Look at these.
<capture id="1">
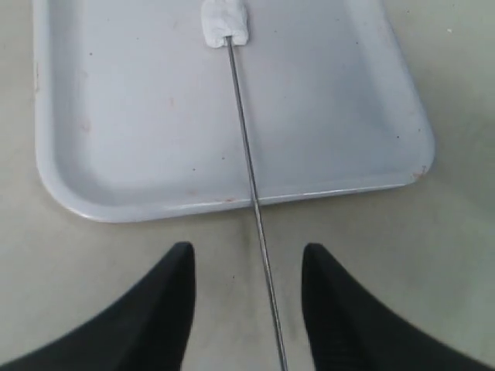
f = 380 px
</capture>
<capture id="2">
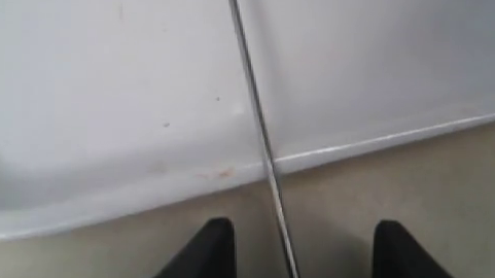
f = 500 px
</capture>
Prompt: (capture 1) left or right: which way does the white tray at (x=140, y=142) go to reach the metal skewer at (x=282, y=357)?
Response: right

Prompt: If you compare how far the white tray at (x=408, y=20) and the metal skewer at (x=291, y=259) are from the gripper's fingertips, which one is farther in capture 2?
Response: the white tray

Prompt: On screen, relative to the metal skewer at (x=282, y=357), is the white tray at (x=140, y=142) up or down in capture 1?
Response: up

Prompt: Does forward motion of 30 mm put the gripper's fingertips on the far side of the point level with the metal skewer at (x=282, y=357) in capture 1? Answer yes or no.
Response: yes

